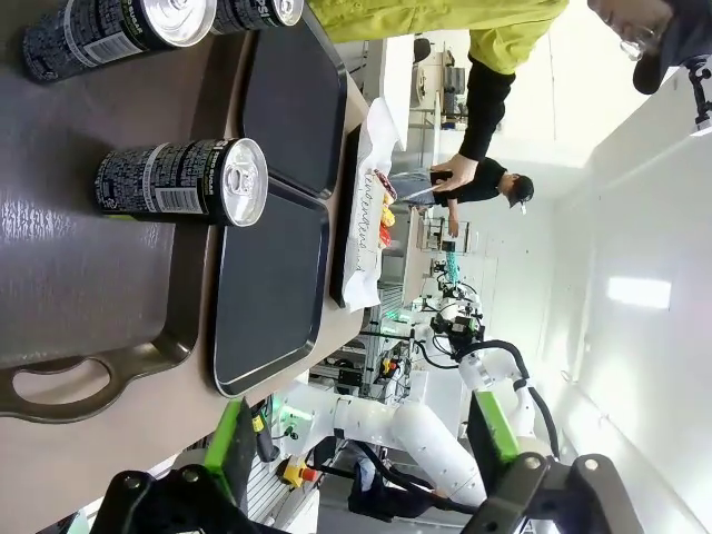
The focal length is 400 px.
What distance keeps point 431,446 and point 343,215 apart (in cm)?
54.8

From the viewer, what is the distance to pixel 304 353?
0.669 m

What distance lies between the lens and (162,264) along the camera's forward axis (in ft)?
1.057

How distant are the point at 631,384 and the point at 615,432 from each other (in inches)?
16.03

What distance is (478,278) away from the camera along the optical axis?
4.819 meters

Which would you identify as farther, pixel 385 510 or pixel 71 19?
pixel 385 510

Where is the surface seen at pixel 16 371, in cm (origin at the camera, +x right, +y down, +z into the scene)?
(-21.1, 6.1, 18.1)

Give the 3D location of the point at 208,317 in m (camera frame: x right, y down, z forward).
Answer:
(-0.154, 0.047, 0.400)

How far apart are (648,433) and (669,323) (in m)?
0.763

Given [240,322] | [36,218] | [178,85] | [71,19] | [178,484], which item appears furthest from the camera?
[240,322]

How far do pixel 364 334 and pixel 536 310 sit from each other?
280.4cm

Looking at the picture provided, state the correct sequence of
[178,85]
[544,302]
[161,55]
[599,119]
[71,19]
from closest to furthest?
[71,19] < [161,55] < [178,85] < [599,119] < [544,302]

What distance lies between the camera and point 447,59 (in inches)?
157.31

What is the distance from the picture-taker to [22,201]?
7.06 inches

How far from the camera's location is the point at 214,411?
1.387 feet

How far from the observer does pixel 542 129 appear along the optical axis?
4.077m

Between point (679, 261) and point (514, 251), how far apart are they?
8.289 feet

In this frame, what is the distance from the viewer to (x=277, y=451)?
87.2 centimetres

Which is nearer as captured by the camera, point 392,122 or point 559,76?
point 392,122

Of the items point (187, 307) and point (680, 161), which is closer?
point (187, 307)

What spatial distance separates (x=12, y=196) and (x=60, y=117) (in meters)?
0.061

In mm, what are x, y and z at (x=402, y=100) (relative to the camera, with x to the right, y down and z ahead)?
(152, -567, 1247)

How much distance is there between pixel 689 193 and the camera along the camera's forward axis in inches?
77.19
